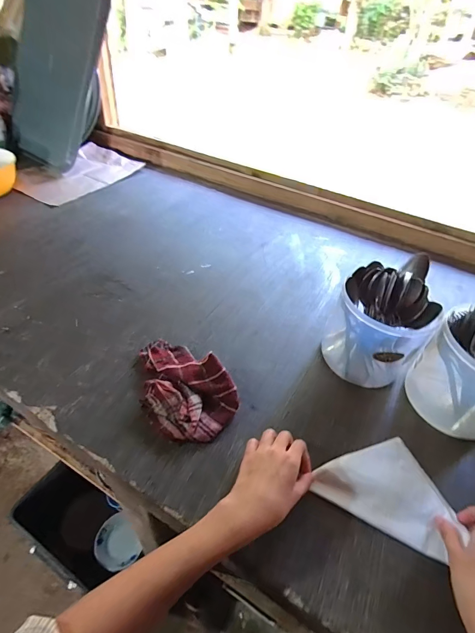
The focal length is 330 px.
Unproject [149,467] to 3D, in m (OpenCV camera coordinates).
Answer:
(-0.109, 0.188, 0.405)

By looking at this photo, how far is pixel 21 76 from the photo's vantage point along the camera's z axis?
39.42 inches

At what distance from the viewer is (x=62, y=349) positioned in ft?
1.728

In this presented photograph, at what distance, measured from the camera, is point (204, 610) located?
1.100 m

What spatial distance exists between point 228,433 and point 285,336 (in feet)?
0.681

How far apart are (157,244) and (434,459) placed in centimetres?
66.6

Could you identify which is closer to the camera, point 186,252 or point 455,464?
point 455,464

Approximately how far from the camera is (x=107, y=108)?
3.659ft

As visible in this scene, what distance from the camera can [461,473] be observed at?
434mm

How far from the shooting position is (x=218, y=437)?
437 mm

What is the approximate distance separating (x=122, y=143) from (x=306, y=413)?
109.2 cm

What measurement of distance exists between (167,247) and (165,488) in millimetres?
528

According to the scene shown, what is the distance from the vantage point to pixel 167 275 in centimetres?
68.3

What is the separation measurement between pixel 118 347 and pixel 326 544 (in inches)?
15.80

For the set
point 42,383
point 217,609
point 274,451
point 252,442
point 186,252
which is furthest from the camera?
point 217,609

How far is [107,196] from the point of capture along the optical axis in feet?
3.009

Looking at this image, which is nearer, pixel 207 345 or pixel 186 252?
pixel 207 345

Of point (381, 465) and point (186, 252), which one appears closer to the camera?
point (381, 465)

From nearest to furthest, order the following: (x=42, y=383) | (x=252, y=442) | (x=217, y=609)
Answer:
(x=252, y=442) → (x=42, y=383) → (x=217, y=609)

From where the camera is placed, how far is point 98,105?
1054mm

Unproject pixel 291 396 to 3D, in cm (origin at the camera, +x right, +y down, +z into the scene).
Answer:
(8.2, 12.1, 49.3)

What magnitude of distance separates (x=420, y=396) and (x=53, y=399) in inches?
21.61

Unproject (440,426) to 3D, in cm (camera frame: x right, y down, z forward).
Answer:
(29.4, 16.0, 47.2)
